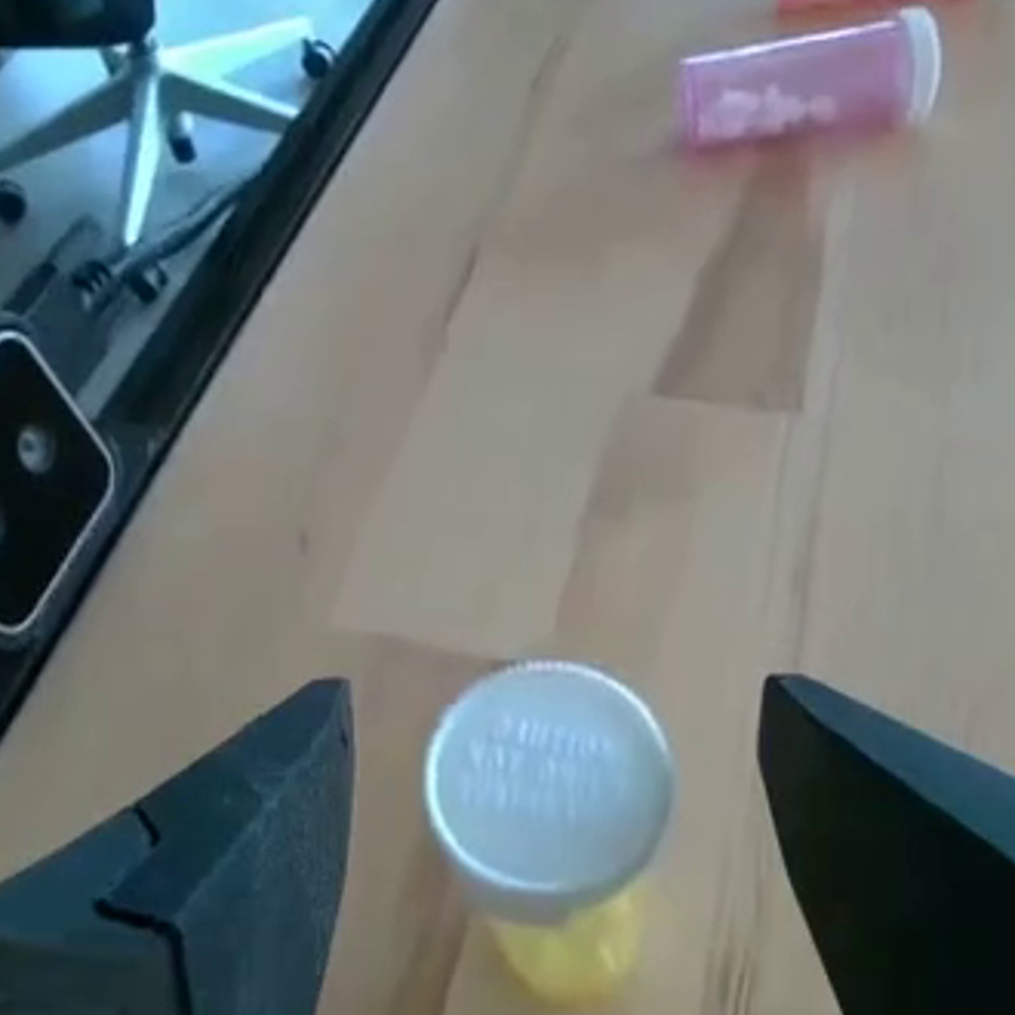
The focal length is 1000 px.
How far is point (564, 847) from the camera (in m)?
0.10
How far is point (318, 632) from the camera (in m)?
0.19
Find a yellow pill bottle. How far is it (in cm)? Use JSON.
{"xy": [552, 773], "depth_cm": 10.5}
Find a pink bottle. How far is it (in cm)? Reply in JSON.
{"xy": [850, 78], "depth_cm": 25.6}
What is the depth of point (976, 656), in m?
0.17
